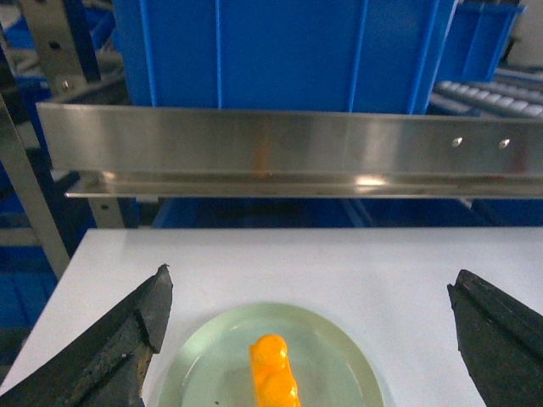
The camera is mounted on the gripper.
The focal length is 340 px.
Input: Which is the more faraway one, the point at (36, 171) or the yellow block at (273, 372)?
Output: the point at (36, 171)
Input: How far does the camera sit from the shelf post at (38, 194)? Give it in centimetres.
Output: 48.9 centimetres
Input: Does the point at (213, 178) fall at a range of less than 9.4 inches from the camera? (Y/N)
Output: N
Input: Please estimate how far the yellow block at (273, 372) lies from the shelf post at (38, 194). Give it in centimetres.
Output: 43.7 centimetres
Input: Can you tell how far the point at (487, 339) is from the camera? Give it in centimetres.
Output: 8.5 centimetres
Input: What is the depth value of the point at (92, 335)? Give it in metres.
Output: 0.073 metres
